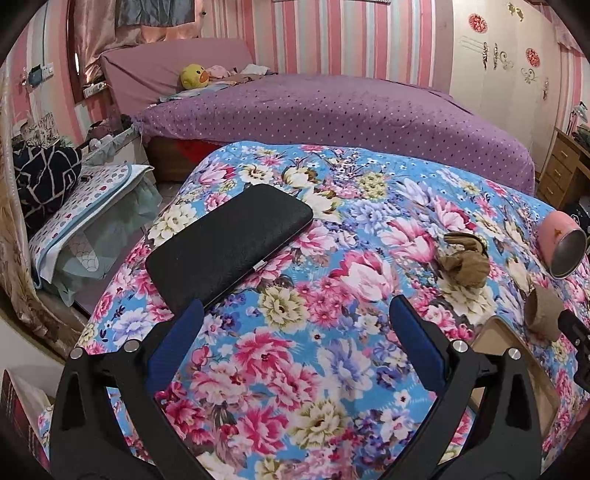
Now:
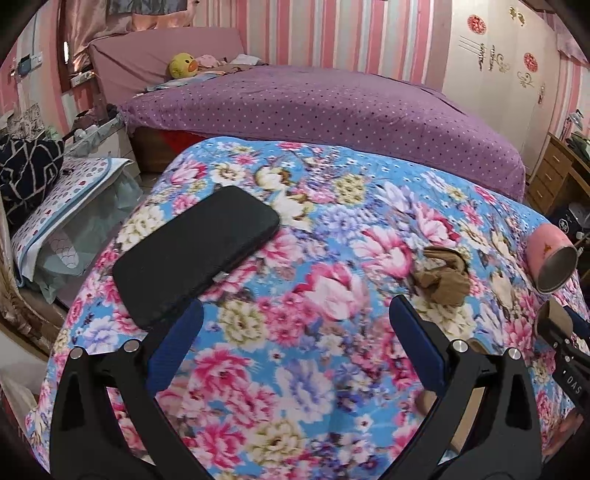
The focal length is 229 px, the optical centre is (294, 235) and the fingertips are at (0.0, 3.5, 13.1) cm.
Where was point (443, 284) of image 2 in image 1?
[465, 265]
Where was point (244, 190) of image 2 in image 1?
[275, 187]
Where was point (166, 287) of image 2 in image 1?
[205, 276]
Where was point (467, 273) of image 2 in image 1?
[486, 255]
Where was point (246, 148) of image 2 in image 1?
[270, 151]
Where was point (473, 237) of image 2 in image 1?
[488, 227]
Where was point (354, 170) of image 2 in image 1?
[375, 168]
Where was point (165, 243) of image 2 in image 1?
[200, 237]
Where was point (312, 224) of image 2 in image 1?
[341, 217]
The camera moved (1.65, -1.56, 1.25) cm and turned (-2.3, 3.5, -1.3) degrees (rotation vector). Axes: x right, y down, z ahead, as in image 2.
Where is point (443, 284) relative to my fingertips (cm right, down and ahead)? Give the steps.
In image 1: (465, 265)
Lens distortion: large, but it mostly cancels out here
Without the rotation = (465, 265) rotated by (2.3, -3.5, 1.3) degrees = (443, 258)
Disparity in y = 258 - 284 = -26 px
Pixels from centre = 258 - 235 = 23 px
Depth = (focal length · move down - pixels from centre · move ahead) / disparity = (229 · (-1.56) - 23 · 1.25) / (-26) = (-357.24 - 28.75) / (-26) = -385.99 / (-26) = 14.8 cm
Right of the camera ≈ 11.6 cm
Down from the camera ≈ 3.9 cm
From the fingertips = (right, down, depth) - fingertips = (11.6, 3.9, 14.8) - (0.0, 3.5, 13.1) = (11.6, 0.4, 1.7) cm
Between the fingers? no
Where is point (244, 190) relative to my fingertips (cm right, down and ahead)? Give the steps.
In image 1: (275, 187)
Lens distortion: small
Without the rotation = (275, 187) rotated by (2.3, -3.5, 1.3) degrees = (262, 176)
Disparity in x = 262 - 244 = 18 px
Pixels from centre = 262 - 294 = -32 px
Depth = (focal length · move right - pixels from centre · move ahead) / disparity = (229 · 1.65 - (-32) · 1.25) / 18 = (377.85 - (-40)) / 18 = 417.85 / 18 = 23.2 cm
Right of the camera ≈ -5.3 cm
Down from the camera ≈ -4.7 cm
From the fingertips = (right, down, depth) - fingertips = (-5.3, -4.7, 23.2) - (0.0, 3.5, 13.1) = (-5.3, -8.2, 10.1) cm
Between the fingers? no
